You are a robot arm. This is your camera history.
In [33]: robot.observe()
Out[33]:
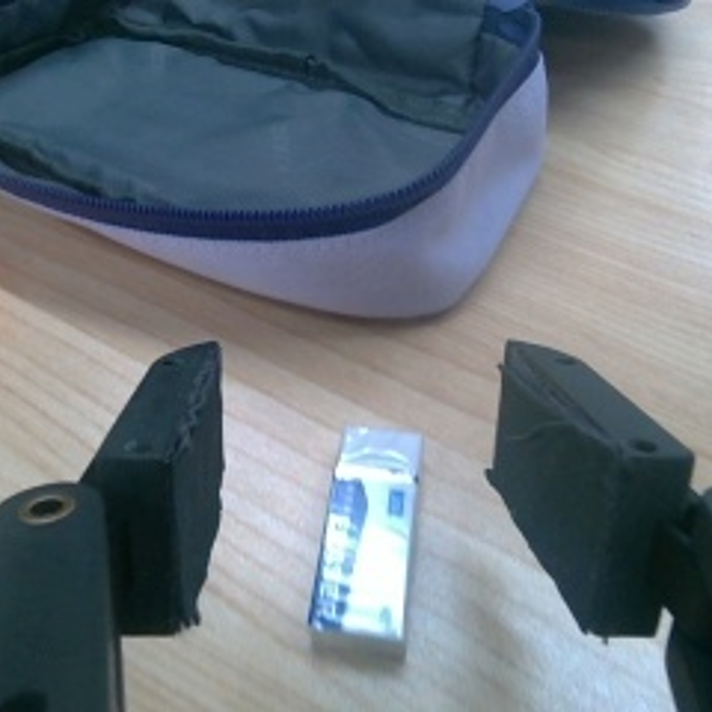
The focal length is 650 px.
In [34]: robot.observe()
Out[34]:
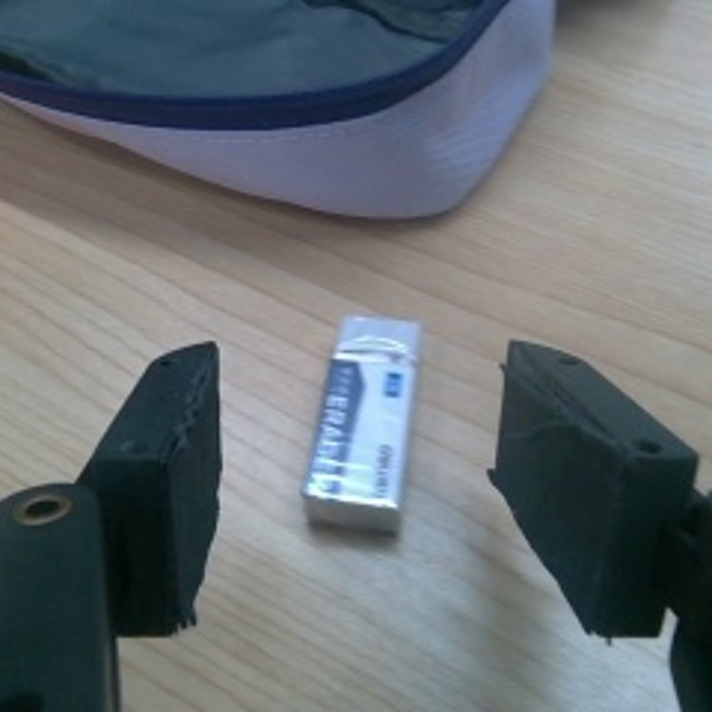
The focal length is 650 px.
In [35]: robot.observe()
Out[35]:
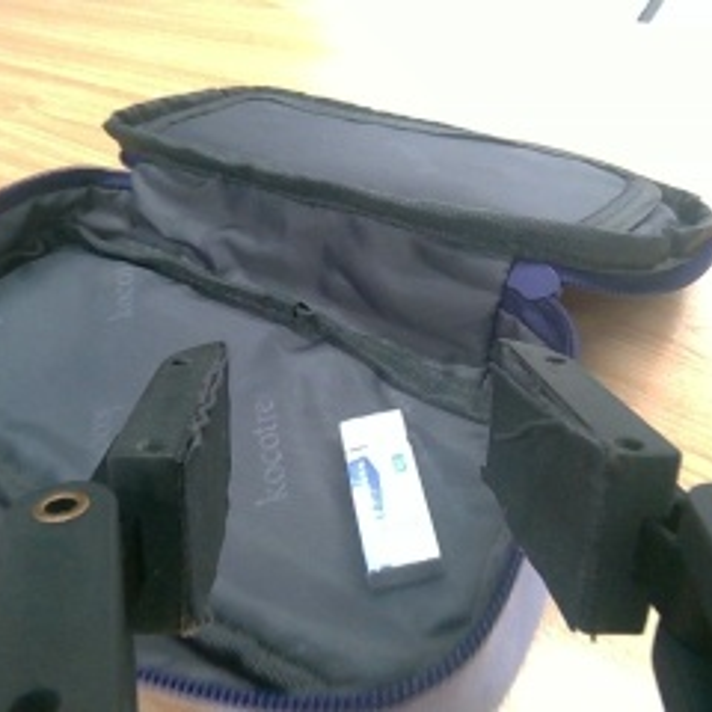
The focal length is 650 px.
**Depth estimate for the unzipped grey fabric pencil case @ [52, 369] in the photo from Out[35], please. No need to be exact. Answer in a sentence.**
The unzipped grey fabric pencil case @ [52, 369] in the photo from Out[35] appears at a camera distance of 0.21 m.

